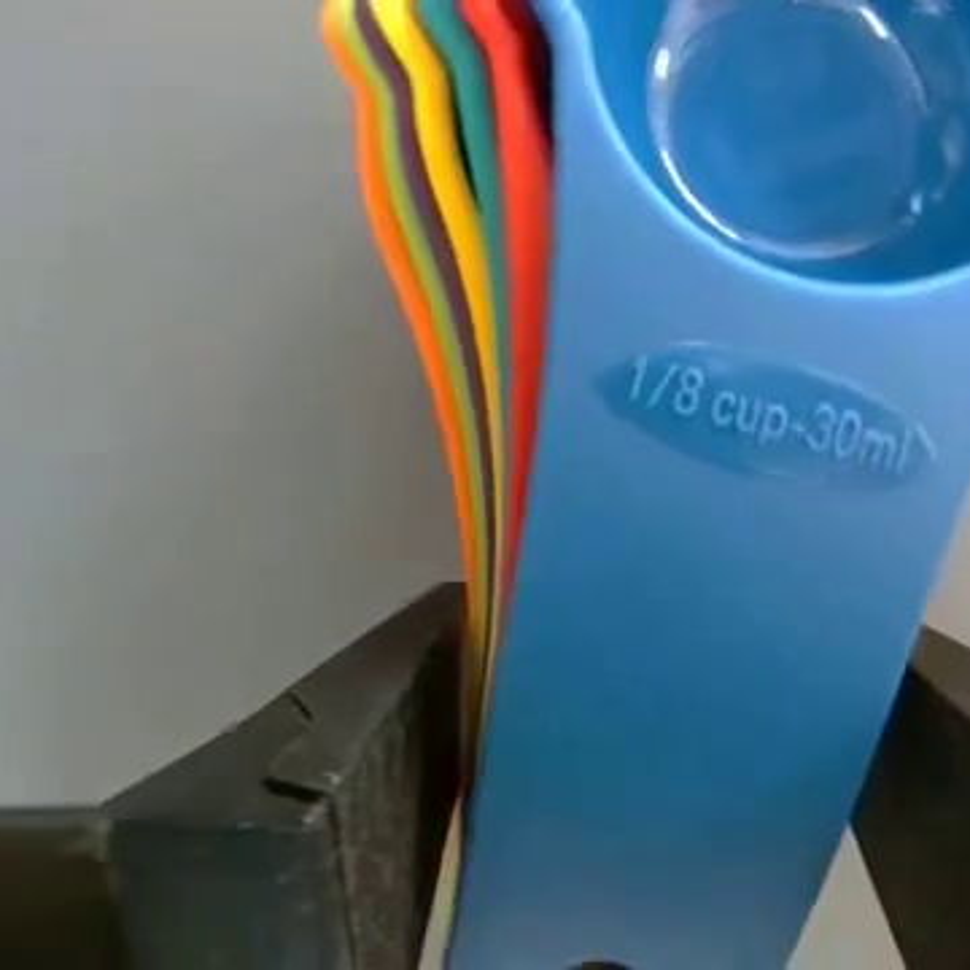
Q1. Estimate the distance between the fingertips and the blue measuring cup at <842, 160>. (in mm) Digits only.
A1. 61

